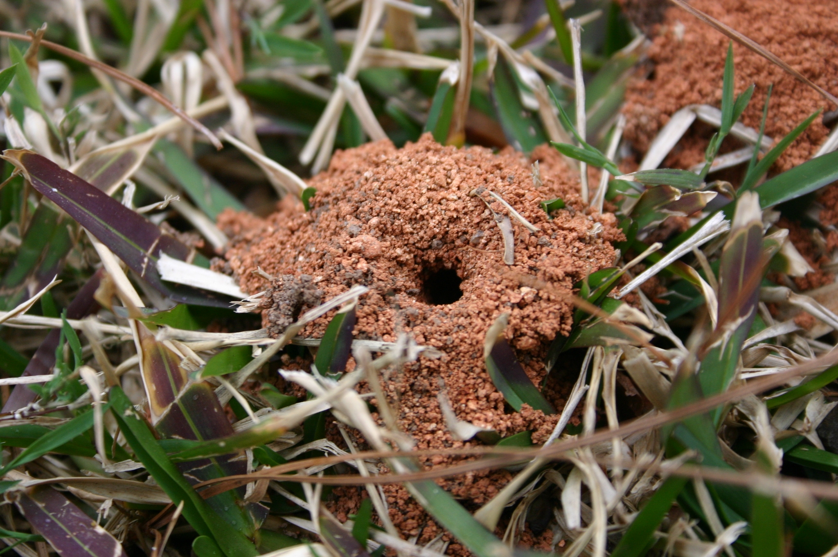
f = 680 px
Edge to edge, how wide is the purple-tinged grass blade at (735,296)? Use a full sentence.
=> The width across the purple-tinged grass blade at (735,296) works out to 0.5 cm.
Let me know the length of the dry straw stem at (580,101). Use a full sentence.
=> A ruler laid along the dry straw stem at (580,101) would read about 3.1 cm.
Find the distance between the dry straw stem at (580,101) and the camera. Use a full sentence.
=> The dry straw stem at (580,101) sits 11.7 cm from the camera.
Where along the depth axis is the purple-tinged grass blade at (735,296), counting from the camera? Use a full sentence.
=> The estimated depth of the purple-tinged grass blade at (735,296) from the camera is 9.1 cm.
